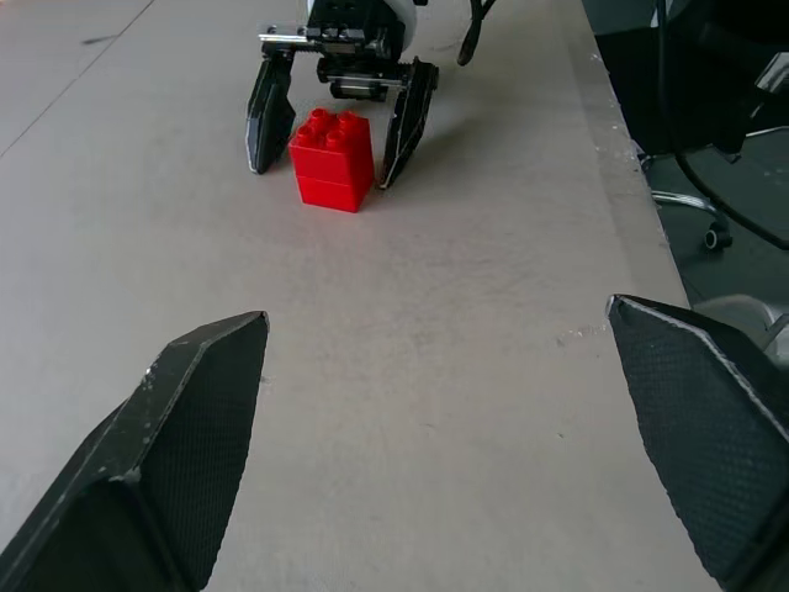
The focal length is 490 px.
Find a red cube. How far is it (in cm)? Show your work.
Pixel: (329, 147)
Endpoints: (327, 206), (336, 116)
Apparent size = sqrt((336 - 327)^2 + (206 - 116)^2) = 90 px
Actual size: about 4.6 cm
Distance = focal length * actual size / apparent size = 490 * 4.6 / 90 = 25.0 cm
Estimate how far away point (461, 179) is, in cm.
26.9
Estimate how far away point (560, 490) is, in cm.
16.2
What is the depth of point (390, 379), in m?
0.195
